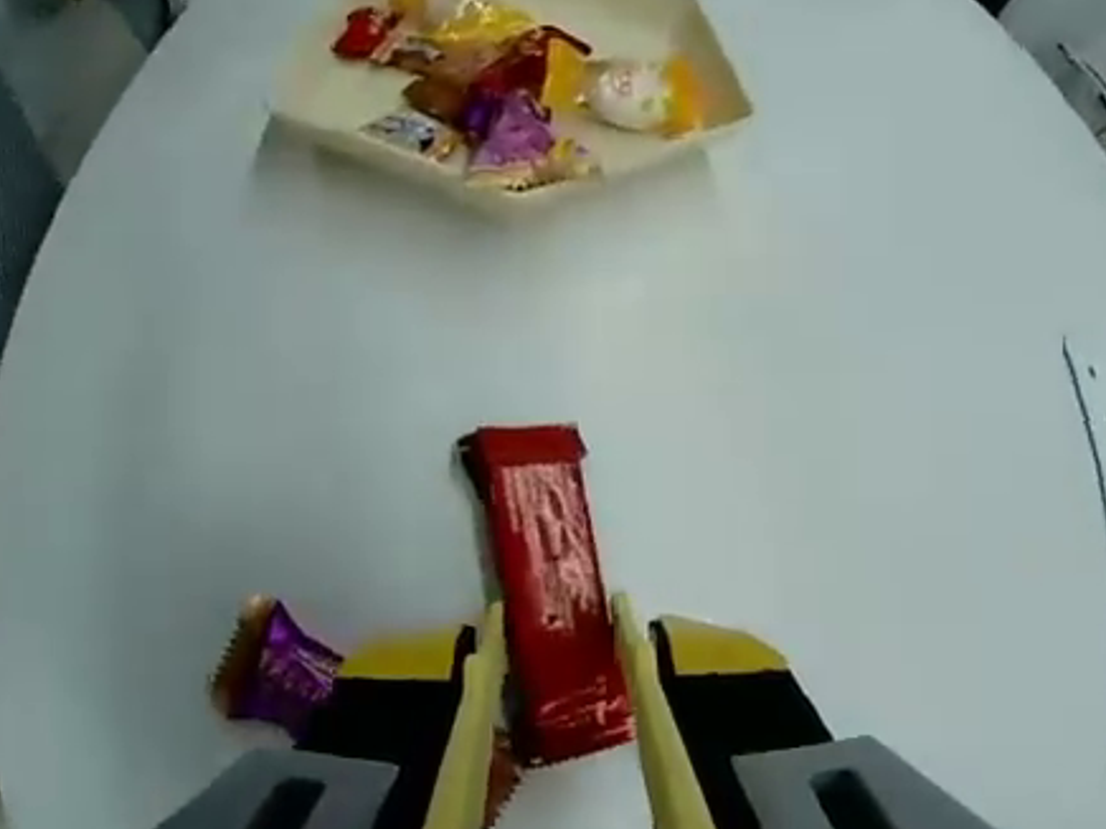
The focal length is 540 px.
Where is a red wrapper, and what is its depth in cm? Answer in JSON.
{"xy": [521, 467], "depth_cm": 14.5}
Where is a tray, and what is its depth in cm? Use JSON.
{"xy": [630, 13], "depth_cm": 24.7}
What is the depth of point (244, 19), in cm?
23.4
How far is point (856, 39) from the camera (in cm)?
32.6
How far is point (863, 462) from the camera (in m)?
0.176
